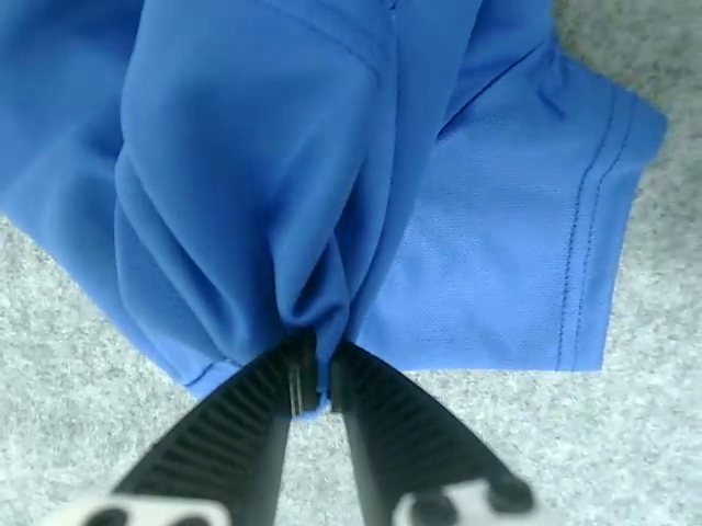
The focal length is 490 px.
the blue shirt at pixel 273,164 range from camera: 13 centimeters
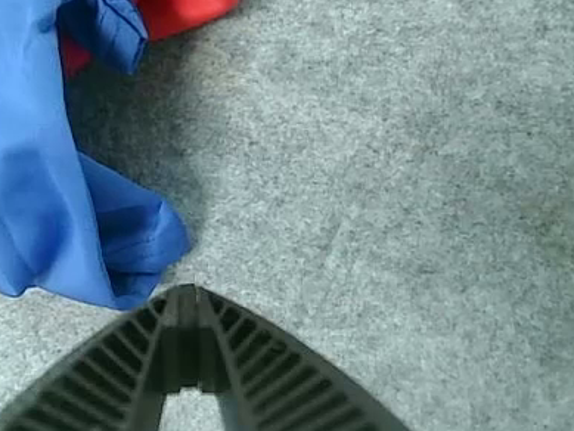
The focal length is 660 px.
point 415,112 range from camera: 30 centimeters
